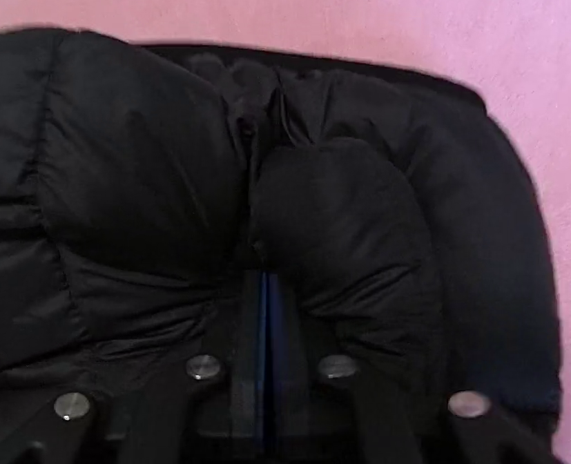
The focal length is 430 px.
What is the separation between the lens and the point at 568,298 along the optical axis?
0.504 ft

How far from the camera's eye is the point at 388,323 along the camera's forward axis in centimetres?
11.8

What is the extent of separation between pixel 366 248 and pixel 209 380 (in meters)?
0.061

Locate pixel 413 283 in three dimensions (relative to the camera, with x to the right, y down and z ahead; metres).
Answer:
(0.037, 0.016, 0.120)

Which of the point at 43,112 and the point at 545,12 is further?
the point at 545,12

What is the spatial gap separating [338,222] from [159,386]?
6.9 centimetres

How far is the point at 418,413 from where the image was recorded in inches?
3.06

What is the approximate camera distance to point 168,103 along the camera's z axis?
0.127 m

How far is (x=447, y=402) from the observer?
0.077 meters

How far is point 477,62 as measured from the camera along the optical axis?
0.201 meters

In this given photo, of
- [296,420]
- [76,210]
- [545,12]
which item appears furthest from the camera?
[545,12]

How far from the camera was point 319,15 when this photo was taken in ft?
0.811

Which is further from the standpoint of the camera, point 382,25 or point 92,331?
point 382,25

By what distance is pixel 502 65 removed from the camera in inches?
7.69

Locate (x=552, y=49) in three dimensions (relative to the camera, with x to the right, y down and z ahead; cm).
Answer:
(15.0, -9.4, 18.8)

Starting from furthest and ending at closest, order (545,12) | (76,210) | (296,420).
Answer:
(545,12), (76,210), (296,420)

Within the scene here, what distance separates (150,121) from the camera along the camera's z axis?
4.83 inches

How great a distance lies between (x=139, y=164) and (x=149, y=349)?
6.1cm

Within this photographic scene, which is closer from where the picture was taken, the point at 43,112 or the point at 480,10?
the point at 43,112

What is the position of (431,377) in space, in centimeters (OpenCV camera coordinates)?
(4.2, 4.3, 11.5)

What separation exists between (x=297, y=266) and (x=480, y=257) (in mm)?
56

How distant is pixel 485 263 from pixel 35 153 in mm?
144
